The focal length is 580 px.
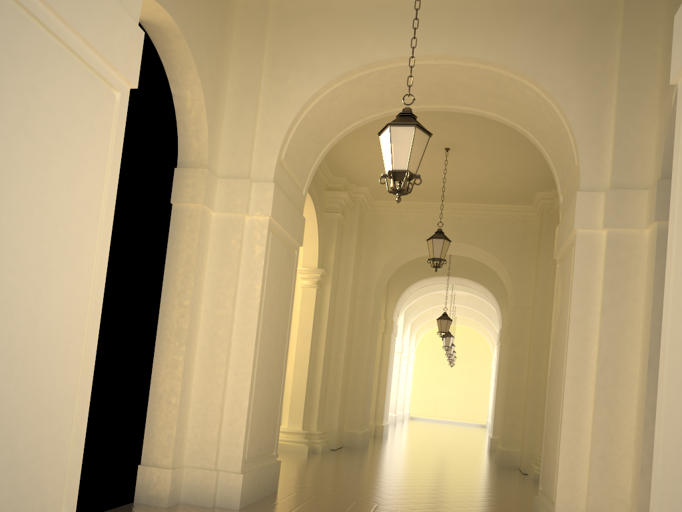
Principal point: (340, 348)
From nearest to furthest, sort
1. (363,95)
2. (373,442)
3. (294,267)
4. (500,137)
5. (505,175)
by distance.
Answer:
1. (363,95)
2. (294,267)
3. (500,137)
4. (505,175)
5. (373,442)

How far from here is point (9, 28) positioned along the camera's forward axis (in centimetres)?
310

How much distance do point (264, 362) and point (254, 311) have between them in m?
0.73

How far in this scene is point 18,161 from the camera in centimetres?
325

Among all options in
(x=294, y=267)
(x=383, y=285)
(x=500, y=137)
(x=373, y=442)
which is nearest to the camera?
(x=294, y=267)

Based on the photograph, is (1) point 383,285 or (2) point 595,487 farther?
(1) point 383,285

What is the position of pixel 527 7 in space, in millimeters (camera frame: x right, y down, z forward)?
(2166, -3970, 6787)

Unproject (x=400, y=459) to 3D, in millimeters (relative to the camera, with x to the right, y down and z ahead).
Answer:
(1430, 2633, 13995)

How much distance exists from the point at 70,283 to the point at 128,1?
2.05 m

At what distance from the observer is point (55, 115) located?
349cm

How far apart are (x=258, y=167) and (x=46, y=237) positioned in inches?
165

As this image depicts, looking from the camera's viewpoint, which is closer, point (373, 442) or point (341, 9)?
point (341, 9)

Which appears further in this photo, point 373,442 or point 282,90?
point 373,442

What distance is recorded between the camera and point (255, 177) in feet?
24.0

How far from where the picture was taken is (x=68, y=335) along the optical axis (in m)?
3.78

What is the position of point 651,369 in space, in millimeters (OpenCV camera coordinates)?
(3106, 198, 5830)

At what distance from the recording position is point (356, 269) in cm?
1513

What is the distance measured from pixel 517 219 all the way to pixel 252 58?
9484mm

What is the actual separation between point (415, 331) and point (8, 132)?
98.7 feet

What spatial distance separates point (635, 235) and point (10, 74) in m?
5.83

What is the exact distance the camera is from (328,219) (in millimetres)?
14123

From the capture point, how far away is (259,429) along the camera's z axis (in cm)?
755

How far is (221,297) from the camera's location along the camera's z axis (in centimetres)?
715
